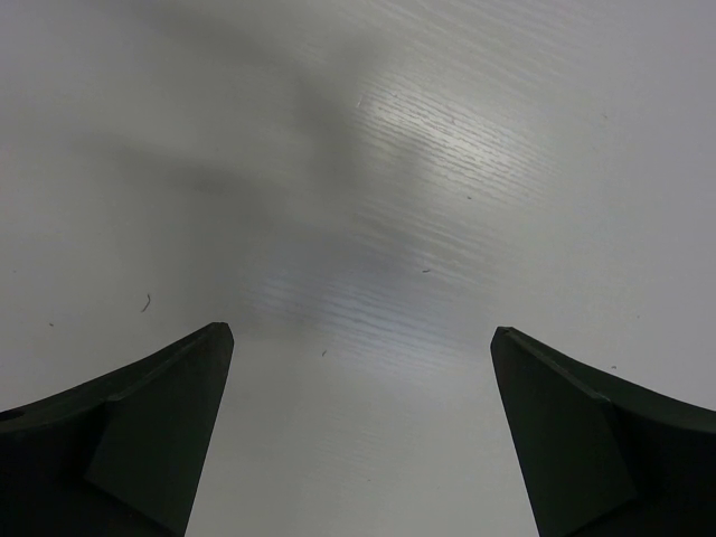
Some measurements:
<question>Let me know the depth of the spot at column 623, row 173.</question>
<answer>The camera is separated from the spot at column 623, row 173 by 20.1 centimeters.</answer>
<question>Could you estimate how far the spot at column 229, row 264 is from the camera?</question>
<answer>The distance from the camera to the spot at column 229, row 264 is 20.7 centimeters.</answer>
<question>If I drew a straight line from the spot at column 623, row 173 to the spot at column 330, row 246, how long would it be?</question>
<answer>The spot at column 330, row 246 lies at a distance from the spot at column 623, row 173 of about 14.0 centimeters.</answer>
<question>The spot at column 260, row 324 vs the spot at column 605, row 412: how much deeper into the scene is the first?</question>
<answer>The spot at column 260, row 324 is more remote from the camera than the spot at column 605, row 412 by 14.0 centimeters.</answer>
